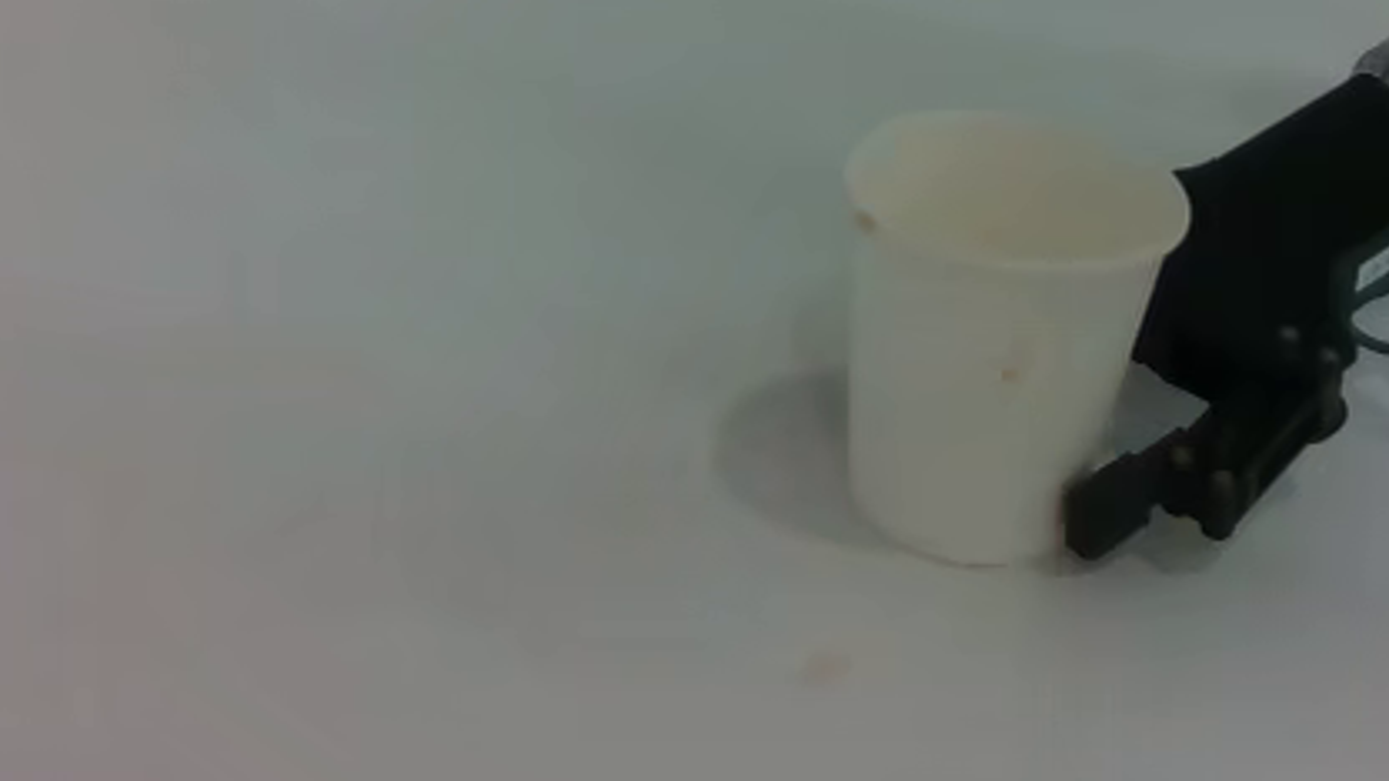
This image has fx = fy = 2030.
<question>Give me the range from the camera to the paper cup. (Unit: inches)</question>
<answer>The camera is separated from the paper cup by 15.7 inches.</answer>
<question>Before I pick it up, is the paper cup wider than 5 inches? Reply YES or NO.</question>
<answer>NO</answer>
<question>Please tell me how long the paper cup is. (Unit: inches)</question>
<answer>At its longest, the paper cup measures roughly 3.8 inches.</answer>
